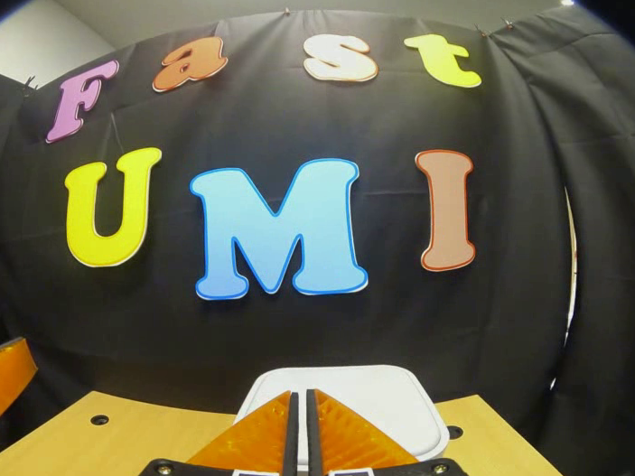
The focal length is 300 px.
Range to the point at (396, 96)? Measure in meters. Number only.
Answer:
0.591
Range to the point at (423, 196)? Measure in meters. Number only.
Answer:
0.577
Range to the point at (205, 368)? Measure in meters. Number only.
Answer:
0.540
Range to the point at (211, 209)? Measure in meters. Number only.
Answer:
0.544
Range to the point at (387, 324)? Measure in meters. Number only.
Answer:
0.572
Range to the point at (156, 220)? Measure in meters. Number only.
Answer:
0.547
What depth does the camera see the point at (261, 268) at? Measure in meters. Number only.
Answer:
0.541
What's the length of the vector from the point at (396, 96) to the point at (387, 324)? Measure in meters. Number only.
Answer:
0.588
